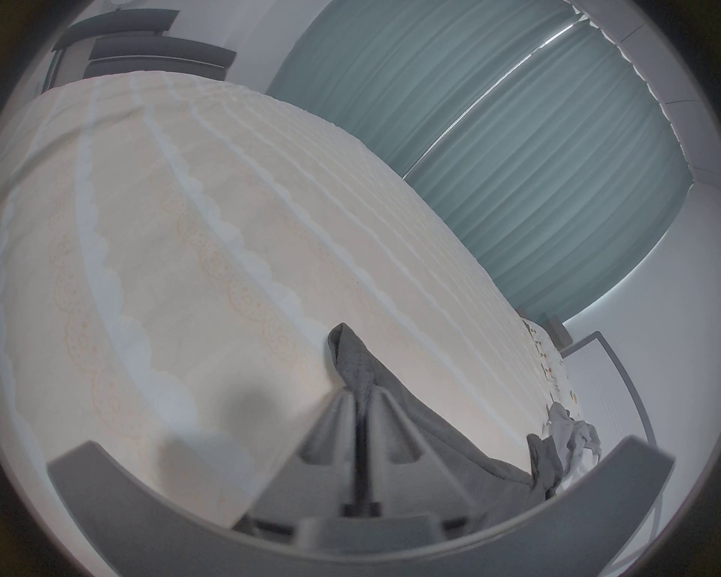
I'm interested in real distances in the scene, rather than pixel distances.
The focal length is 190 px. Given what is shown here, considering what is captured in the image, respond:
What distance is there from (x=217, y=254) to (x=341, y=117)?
1.641 meters

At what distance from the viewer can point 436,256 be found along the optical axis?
1.249 ft

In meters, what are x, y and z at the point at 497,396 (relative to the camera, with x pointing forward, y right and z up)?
(0.217, 0.194, -0.153)

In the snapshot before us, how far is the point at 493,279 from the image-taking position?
1241 mm

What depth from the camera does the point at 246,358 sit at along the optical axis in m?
0.079

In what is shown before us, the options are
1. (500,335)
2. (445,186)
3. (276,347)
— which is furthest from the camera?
(445,186)

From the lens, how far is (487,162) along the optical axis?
0.917 metres

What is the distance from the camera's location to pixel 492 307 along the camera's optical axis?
505 millimetres

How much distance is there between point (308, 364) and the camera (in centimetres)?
9.7

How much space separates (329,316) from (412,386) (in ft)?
0.266

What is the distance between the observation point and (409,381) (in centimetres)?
13.4

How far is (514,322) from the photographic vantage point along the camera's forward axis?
689 mm

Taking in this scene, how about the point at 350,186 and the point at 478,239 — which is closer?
the point at 350,186

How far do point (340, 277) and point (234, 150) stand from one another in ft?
0.613

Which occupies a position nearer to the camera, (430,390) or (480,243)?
(430,390)

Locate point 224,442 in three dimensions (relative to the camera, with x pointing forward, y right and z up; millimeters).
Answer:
(53, -52, -59)

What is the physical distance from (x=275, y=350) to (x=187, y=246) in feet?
0.251

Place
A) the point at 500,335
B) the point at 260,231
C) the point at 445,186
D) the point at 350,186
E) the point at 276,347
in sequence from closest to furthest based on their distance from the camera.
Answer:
the point at 276,347
the point at 260,231
the point at 350,186
the point at 500,335
the point at 445,186

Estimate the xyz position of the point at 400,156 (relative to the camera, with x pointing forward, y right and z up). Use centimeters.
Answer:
(113.8, 27.1, 88.6)

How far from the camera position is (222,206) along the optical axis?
0.115 metres

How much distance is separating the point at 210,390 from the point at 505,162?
146.0cm

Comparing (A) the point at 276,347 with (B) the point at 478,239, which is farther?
(B) the point at 478,239

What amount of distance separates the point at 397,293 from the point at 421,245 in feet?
0.659
